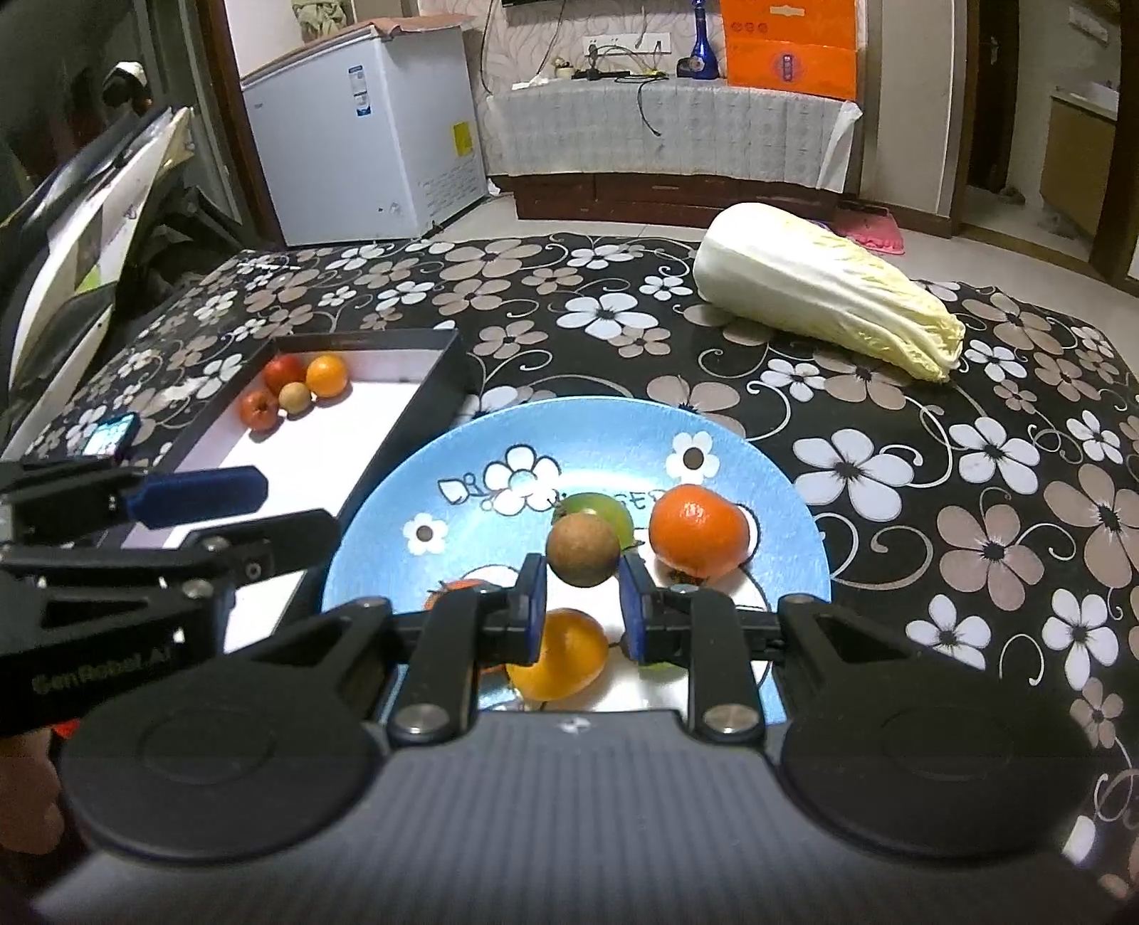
If a person carried the blue flowered plate located at <727, 455> to the small brown round fruit located at <583, 551>, would they be moving it farther from the camera or closer to the camera? closer
Considering only the vertical axis of the image, is the orange fruit located at <569, 656> down or up from the blue flowered plate located at <727, 455>? down
how far and which way, in camera directions (left/right, up/down, forward/back), is the orange fruit located at <569, 656> from the tangerine located at <699, 529>? Round it. left: 5 cm, down: 4 cm, back: 3 cm
Assess: is the tangerine narrow enough for a finger spread of 3 cm? no
